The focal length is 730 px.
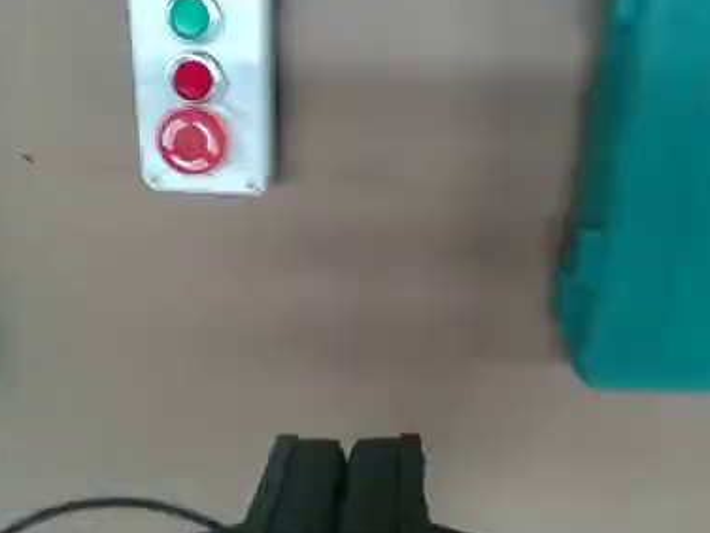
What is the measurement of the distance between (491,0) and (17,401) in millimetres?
466

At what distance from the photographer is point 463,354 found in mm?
549

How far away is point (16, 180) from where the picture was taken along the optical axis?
51.5 centimetres

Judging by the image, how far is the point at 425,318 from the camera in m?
0.54

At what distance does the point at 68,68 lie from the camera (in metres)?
0.48

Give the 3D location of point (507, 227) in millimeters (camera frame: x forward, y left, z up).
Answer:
(506, -106, 27)

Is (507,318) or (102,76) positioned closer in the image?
(102,76)

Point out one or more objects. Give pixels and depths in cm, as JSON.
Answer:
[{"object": "red emergency stop button", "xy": [189, 140], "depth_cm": 41.1}]

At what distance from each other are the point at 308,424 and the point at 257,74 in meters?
0.29

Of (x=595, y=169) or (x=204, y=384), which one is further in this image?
(x=204, y=384)

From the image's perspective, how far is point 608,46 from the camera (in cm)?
41.9

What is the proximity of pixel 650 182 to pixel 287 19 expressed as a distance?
0.796ft

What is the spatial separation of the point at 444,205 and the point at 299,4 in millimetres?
162

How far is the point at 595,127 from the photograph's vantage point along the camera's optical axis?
44.4 centimetres

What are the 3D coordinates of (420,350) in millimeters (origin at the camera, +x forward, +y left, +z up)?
(550, -49, -63)

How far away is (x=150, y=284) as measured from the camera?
1.774 feet

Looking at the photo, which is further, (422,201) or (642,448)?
(642,448)

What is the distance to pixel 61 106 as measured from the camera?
0.49 meters
